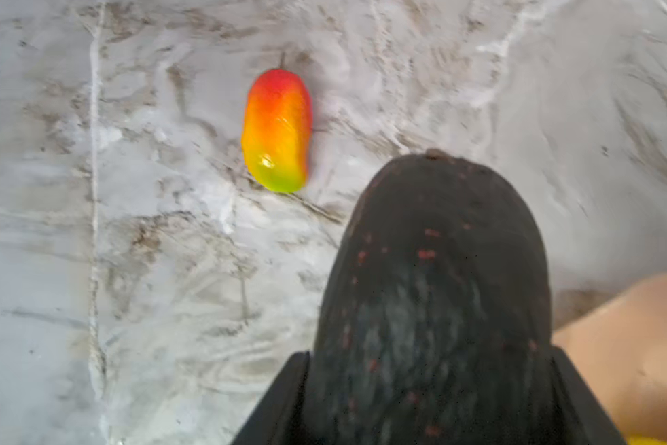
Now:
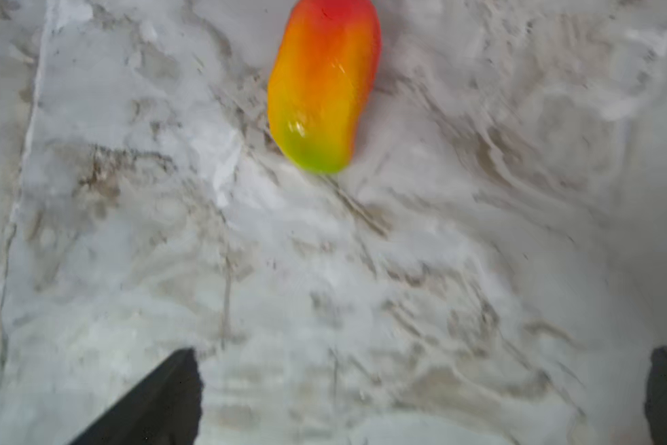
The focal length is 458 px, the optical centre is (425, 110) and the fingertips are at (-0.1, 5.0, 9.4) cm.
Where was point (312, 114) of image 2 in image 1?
[271, 152]
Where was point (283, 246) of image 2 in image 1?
[274, 248]
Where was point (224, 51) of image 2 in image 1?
[211, 134]
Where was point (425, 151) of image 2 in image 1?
[357, 161]
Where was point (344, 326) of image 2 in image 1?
[323, 288]
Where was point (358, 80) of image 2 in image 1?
[298, 124]
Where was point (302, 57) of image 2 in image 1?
[257, 119]
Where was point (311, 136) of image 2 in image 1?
[274, 166]
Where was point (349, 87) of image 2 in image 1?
[292, 129]
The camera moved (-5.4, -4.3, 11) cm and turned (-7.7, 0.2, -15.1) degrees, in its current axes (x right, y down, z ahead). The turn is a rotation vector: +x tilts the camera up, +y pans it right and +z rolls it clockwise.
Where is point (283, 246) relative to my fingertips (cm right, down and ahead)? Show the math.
In image 1: (274, 248)
Lens distortion: small
With the camera's turn undone = (274, 248) rotated by (7.7, -0.2, 15.1) degrees = (254, 141)
Parallax in y = 141 - 246 = -105 px
Pixels from centre = 141 - 110 = 31 px
Depth = (focal length * move down - pixels from centre * move ahead) / parallax = (458 * (-4.3) - 31 * 11) / (-105) = (-1969.4 - 341) / (-105) = -2310.4 / (-105) = 22.0 cm
Right of the camera: about -6.8 cm
Down from the camera: about 6.2 cm
From the fingertips = (right, down, depth) - fingertips = (-6.8, 6.2, 22.0) - (-0.1, 5.0, 9.4) = (-6.7, 1.2, 12.6) cm
Would the fingertips close on that exact spot? no
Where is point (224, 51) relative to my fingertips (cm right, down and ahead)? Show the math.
In image 1: (211, 134)
Lens distortion: small, but non-square pixels can throw off triangulation
Estimated depth: about 23.1 cm
Right of the camera: about -10.1 cm
Down from the camera: about -2.8 cm
From the fingertips = (right, down, depth) - fingertips = (-10.1, -2.8, 23.1) - (-0.1, 5.0, 9.4) = (-10.0, -7.8, 13.7) cm
Would the fingertips close on that exact spot? no
